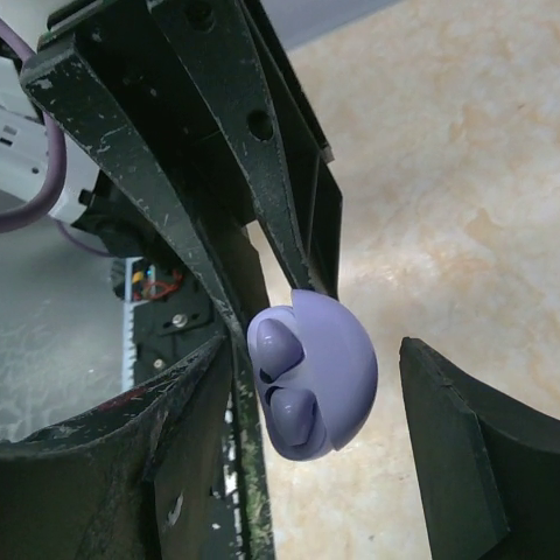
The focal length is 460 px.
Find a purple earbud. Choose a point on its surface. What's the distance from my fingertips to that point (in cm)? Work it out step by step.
Where the fingertips would meet: pixel (318, 346), depth ≈ 14.9 cm
Purple earbud: pixel (313, 356), depth ≈ 12.4 cm
Forward = object depth − fingertip depth = 12.4 − 14.9 = -2.5 cm
Right of the fingertips ≈ -0.1 cm
Down from the fingertips ≈ 0.0 cm
Straight-line distance = √(forward² + right² + down²) = √((-2.5)² + (-0.1)² + 0.0²) = 2.5 cm
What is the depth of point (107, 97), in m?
0.130
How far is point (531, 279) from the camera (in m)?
0.385
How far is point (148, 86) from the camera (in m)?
0.145
